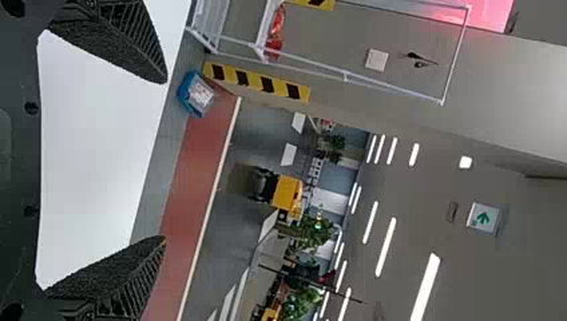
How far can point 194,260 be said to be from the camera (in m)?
3.067

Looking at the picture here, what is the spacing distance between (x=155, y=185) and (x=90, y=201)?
1788mm

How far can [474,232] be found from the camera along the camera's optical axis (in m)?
3.001

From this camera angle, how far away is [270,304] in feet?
32.749

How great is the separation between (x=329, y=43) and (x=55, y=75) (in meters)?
1.892

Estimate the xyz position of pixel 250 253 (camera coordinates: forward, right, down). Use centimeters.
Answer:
(597.6, -68.1, 194.5)

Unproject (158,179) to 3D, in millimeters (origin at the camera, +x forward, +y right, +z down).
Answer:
(2004, -869, 143)

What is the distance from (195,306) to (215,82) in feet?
8.996

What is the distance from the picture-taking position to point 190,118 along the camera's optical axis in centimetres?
222.4

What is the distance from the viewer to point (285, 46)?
1.987m

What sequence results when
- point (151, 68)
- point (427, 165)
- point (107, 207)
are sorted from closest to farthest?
point (151, 68), point (107, 207), point (427, 165)

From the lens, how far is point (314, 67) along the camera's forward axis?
1915 millimetres

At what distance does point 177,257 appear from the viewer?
8.814 ft

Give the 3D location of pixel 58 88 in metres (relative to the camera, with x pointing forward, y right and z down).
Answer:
(0.269, -0.211, -0.066)

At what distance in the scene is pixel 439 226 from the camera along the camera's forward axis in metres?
3.882

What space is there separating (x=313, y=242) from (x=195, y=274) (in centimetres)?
610.8

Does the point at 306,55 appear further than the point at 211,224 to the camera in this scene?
No

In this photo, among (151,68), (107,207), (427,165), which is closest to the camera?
(151,68)

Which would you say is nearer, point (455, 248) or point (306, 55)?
point (306, 55)

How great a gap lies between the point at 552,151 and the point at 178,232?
276.0cm

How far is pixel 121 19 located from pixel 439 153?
524.3 cm

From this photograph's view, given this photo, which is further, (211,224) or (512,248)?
(211,224)

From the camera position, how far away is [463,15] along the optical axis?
5.874 feet
